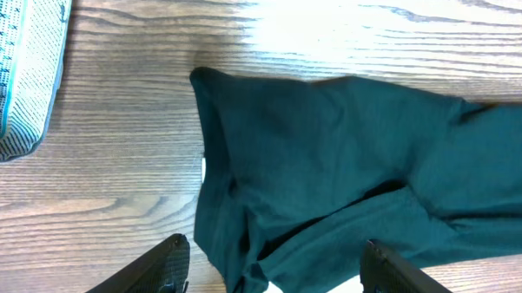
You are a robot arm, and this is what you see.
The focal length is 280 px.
> How far must the arm move sideways so the gripper is aligned with the fabric at pixel 354,160?
right by 7.0 centimeters
> Distance the end effector must still advance to draw even with the fabric at pixel 354,160?
15.4 centimeters
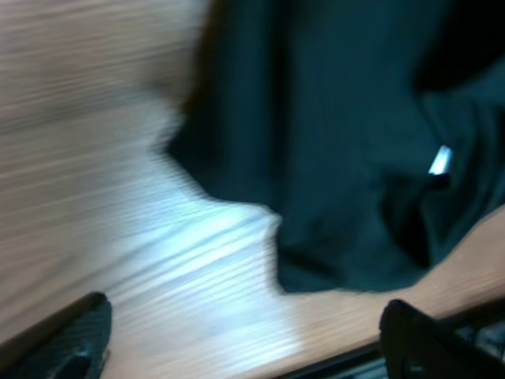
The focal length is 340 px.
> How far must the arm move sideways so the gripper is aligned with the black garment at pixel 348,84?
right by 5.8 centimeters
> Distance the end effector must still advance to draw even with the small white tag?
14.7 centimeters
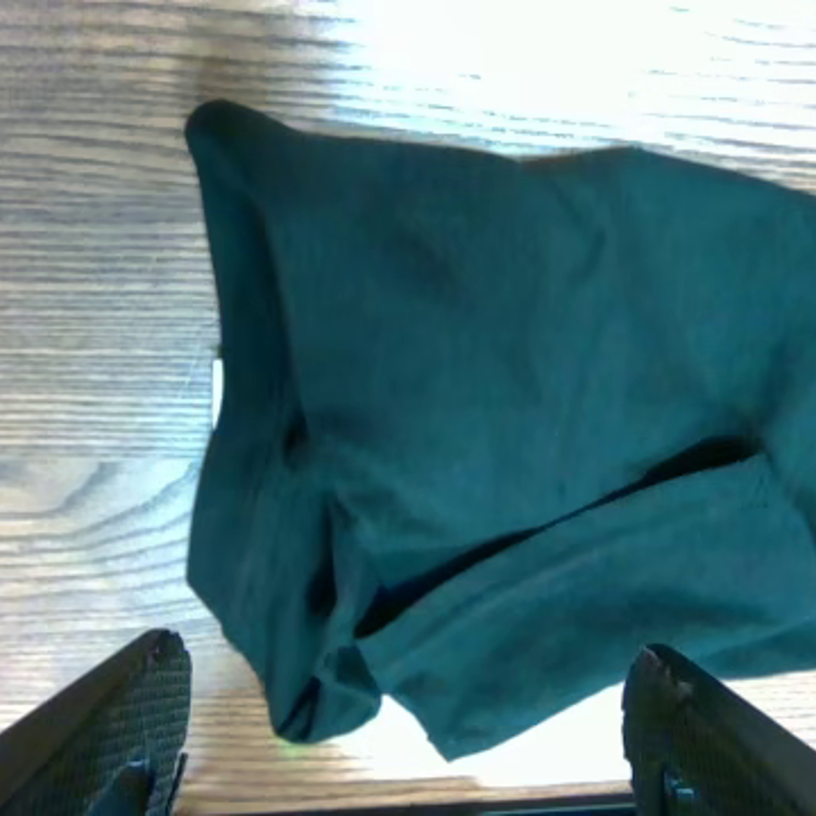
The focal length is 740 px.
> How far must the arm move sideways so the gripper is aligned with the fabric at pixel 649,404?
right by 8.0 centimeters
> Distance the end effector must still advance to draw even with the fabric at pixel 649,404?
15.5 centimeters
